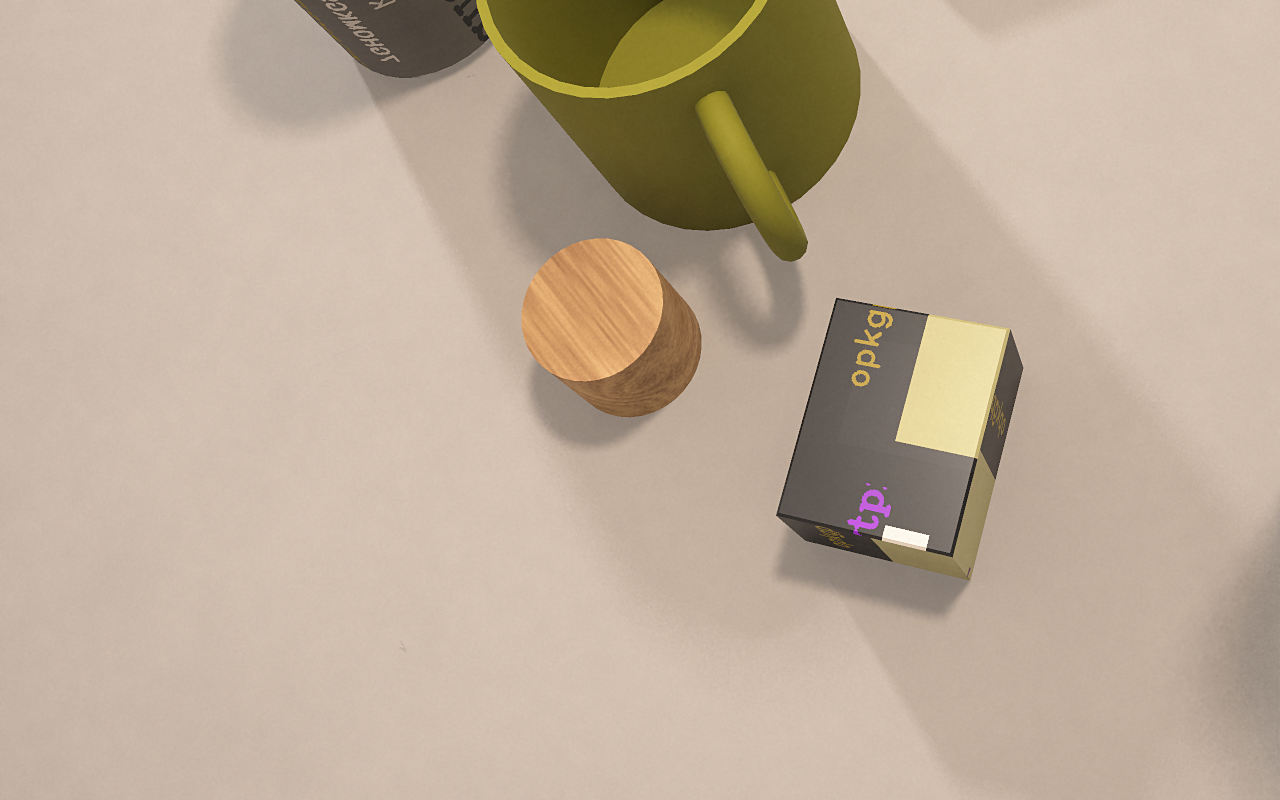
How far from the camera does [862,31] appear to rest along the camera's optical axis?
48.8 centimetres

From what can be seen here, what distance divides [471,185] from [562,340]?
96mm

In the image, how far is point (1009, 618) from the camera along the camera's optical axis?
42.4 centimetres

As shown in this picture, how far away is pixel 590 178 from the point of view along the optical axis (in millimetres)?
505

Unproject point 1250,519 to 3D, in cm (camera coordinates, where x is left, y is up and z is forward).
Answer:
(-16.1, -3.2, 41.1)

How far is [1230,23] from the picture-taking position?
450mm

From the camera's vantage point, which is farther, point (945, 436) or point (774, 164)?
point (774, 164)

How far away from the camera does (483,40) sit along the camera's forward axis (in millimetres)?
526

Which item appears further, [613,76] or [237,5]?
[237,5]

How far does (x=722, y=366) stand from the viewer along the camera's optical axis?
472mm

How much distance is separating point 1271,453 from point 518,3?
24.3 cm

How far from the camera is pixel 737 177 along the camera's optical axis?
1.319 feet

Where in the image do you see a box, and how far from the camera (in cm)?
(902, 436), 41.0 cm

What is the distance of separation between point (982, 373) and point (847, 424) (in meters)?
0.038

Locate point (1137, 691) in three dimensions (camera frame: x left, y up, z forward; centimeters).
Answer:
(-13.1, -7.7, 40.8)

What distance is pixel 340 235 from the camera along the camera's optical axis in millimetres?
531

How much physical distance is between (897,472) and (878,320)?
4.3 centimetres

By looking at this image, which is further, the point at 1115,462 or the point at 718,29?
the point at 718,29
